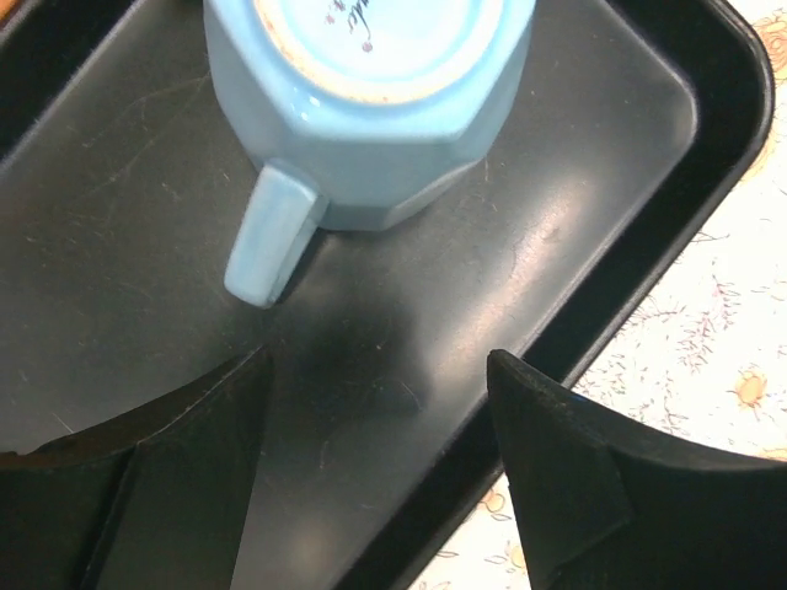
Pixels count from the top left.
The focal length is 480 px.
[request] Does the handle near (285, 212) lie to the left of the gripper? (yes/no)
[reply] yes
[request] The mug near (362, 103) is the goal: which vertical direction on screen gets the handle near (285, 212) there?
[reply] up
